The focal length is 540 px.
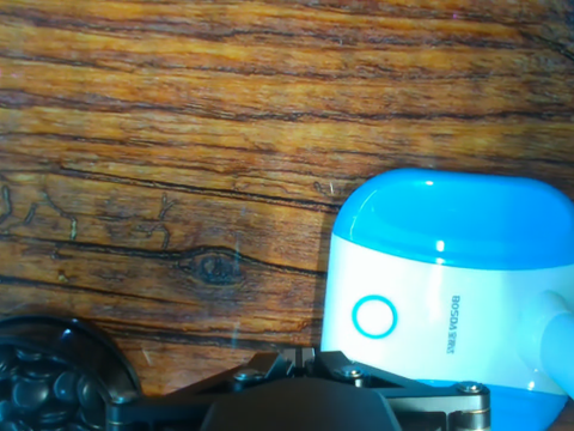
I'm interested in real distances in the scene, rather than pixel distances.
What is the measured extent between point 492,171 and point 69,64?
26.3 centimetres

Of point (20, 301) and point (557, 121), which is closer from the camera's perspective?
point (557, 121)

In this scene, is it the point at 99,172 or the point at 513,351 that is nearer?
the point at 513,351

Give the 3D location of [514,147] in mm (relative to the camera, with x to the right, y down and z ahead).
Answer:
(140, -42, 328)

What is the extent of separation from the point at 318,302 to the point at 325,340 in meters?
0.026

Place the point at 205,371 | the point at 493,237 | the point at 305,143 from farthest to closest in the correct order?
1. the point at 205,371
2. the point at 305,143
3. the point at 493,237

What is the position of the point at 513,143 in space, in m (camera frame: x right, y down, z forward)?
(0.139, -0.044, 0.327)

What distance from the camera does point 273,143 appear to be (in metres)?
0.330

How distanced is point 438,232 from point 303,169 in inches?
3.53

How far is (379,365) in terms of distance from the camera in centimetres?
31.3

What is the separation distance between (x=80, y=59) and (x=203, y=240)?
0.423 ft

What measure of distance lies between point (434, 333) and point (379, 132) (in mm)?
124

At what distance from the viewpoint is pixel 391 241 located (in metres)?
0.309

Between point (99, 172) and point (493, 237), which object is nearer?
point (493, 237)

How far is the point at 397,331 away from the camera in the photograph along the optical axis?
0.311 meters

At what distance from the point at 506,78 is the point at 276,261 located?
0.589 ft

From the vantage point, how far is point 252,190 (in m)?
0.335

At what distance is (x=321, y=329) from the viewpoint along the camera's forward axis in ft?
1.142

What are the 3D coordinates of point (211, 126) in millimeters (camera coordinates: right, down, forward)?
(-46, -54, 330)

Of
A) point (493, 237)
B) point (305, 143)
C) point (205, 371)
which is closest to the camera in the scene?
point (493, 237)

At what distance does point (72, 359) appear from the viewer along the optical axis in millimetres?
304

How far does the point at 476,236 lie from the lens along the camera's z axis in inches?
12.04

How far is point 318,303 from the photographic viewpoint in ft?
1.134
